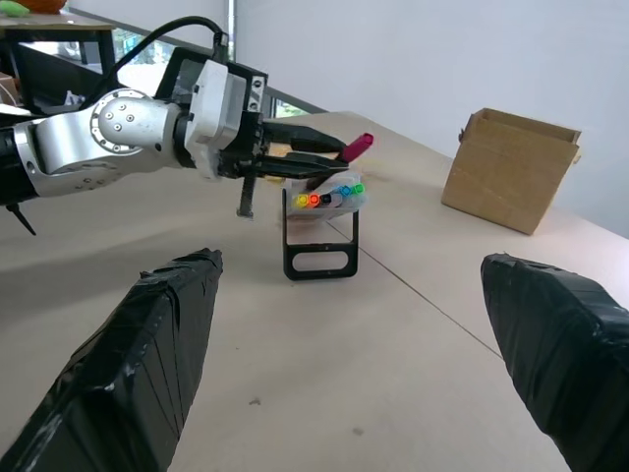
pen holder pixel	(320, 258)
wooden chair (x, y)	no wooden chair in view
